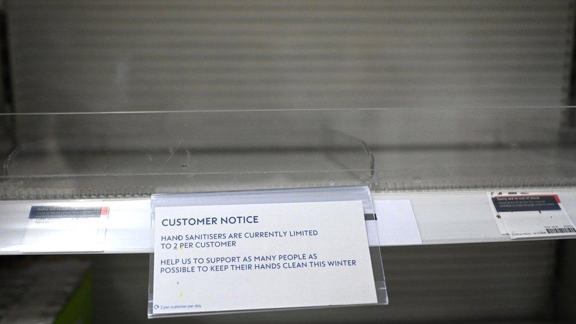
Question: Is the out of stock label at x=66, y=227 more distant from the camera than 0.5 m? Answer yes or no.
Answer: no

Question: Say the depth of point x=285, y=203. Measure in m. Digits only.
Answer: 0.363

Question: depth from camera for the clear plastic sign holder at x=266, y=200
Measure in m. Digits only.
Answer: 0.364

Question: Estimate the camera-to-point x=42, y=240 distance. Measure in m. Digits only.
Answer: 0.346

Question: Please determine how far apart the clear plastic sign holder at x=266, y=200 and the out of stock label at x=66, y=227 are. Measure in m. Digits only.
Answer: 0.138

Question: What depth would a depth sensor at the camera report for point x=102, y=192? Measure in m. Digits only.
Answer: 0.375

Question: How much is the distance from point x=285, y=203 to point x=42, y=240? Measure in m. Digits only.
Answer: 0.165

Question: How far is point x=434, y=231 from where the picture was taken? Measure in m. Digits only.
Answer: 0.363

